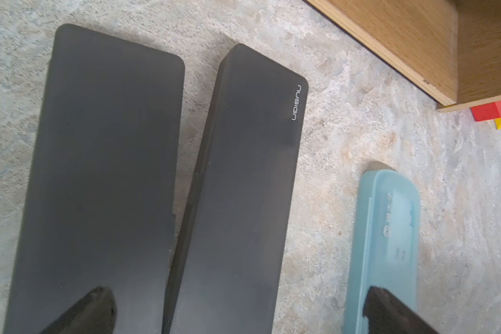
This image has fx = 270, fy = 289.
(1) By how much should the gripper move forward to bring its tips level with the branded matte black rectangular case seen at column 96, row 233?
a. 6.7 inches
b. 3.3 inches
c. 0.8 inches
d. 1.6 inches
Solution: d
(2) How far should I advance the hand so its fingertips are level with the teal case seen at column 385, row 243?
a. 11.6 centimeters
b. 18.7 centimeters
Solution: a
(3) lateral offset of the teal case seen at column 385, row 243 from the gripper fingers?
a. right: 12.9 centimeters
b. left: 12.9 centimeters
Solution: a
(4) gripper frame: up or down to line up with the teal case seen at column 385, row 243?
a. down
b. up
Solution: a
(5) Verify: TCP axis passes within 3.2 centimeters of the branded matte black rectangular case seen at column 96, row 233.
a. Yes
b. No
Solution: b
